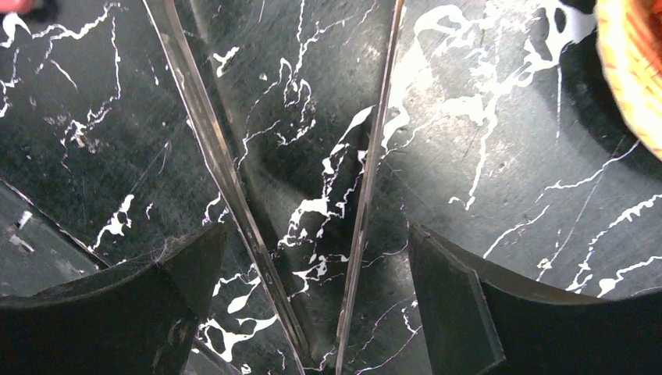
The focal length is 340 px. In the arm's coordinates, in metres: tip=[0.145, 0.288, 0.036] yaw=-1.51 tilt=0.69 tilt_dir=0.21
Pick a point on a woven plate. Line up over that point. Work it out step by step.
Woven plate: at (628, 27)
Spot straight below the gripper: (321, 217)
Offset right in the image: about 0.117 m
Offset up in the image: about 0.080 m
Image right, in the arm's axes = (cos(yaw), sin(yaw)) = (cos(-1.51), sin(-1.51)) = (0.061, -0.998)
Image up, in the arm's axes = (-sin(yaw), cos(yaw)) = (0.998, 0.061)
Move = offset right * image right + offset up * image up = 0.117 * (0.061, -0.998) + 0.080 * (0.998, 0.061) = (0.087, -0.112) m
Target = tip + move = (0.145, 0.288) + (0.087, -0.112) = (0.232, 0.176) m
Length of the move = sqrt(0.087^2 + (-0.112)^2) = 0.142 m
Lined up already (within 0.02 m)? 0.142 >= 0.02, so no
